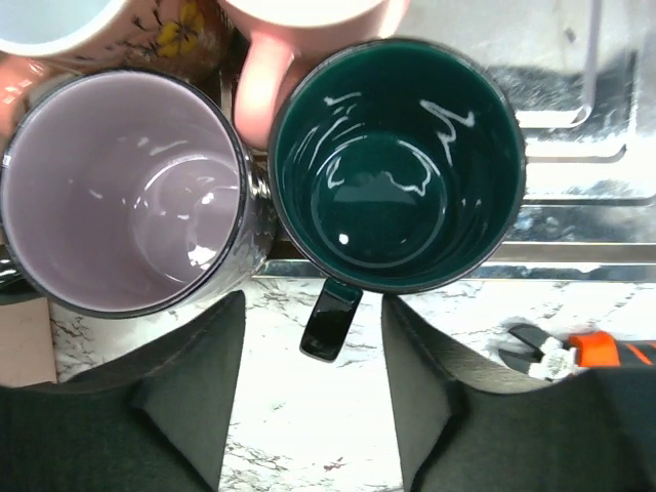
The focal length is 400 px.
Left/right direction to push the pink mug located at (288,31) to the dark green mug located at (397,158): right.
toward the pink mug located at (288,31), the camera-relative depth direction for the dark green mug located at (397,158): closer
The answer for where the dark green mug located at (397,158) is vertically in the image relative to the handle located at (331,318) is up.
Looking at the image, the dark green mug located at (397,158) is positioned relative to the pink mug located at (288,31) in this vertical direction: down.
